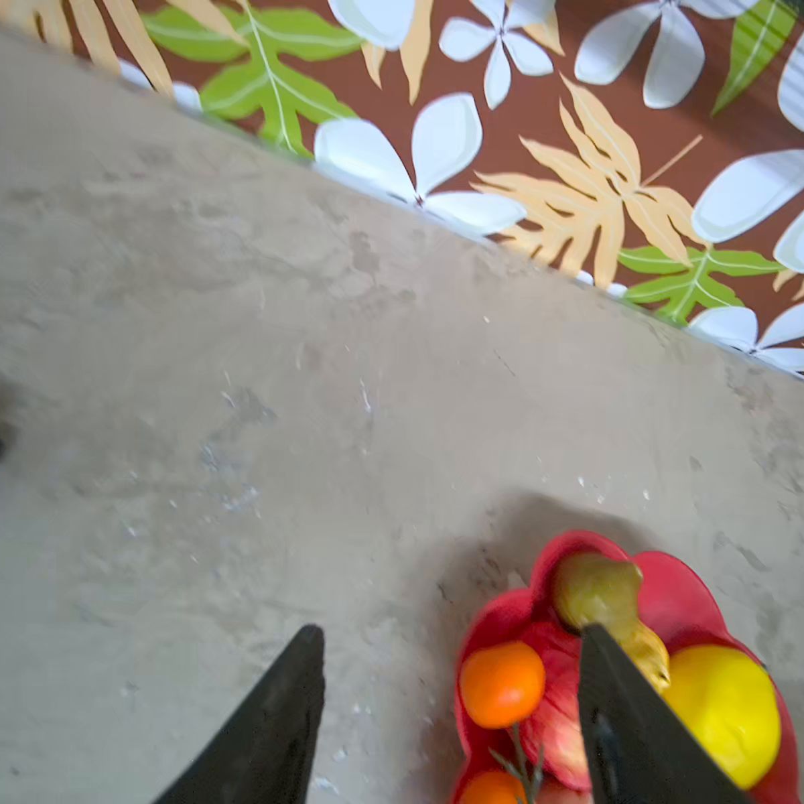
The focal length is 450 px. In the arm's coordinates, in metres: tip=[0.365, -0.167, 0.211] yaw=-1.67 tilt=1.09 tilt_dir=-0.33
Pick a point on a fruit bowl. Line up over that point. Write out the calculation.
Fruit bowl: pixel (677, 601)
Where the gripper would land: (303, 692)
Offset right in the image ≈ 0.247 m
Offset up in the image ≈ 0.052 m
Image right, in the arm's axes = (cos(yaw), sin(yaw)) = (cos(-1.67), sin(-1.67)) = (-0.099, -0.995)
Image up, in the arm's axes = (-sin(yaw), cos(yaw)) = (0.995, -0.099)
Move = offset right × image right + offset up × image up = 0.247 × (-0.099, -0.995) + 0.052 × (0.995, -0.099) = (0.027, -0.251) m
Goal = tip + move = (0.365, -0.167) + (0.027, -0.251) = (0.392, -0.418) m
Distance to move = √(0.027² + (-0.251)²) = 0.252 m
Lined up already (within 0.02 m)? 0.252 ≥ 0.02, so no
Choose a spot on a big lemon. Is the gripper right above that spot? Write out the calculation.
Big lemon: pixel (721, 696)
Where the gripper would land: (303, 692)
Offset right in the image ≈ 0.239 m
Offset up in the image ≈ -0.003 m
Image right, in the arm's axes = (cos(yaw), sin(yaw)) = (cos(-1.67), sin(-1.67)) = (-0.099, -0.995)
Image up, in the arm's axes = (-sin(yaw), cos(yaw)) = (0.995, -0.099)
Move = offset right × image right + offset up × image up = 0.239 × (-0.099, -0.995) + (-0.003) × (0.995, -0.099) = (-0.027, -0.238) m
Goal = tip + move = (0.365, -0.167) + (-0.027, -0.238) = (0.338, -0.405) m
Distance to move = √((-0.027)² + (-0.238)²) = 0.240 m
Lined up (within 0.02 m)? 0.240 ≥ 0.02, so no
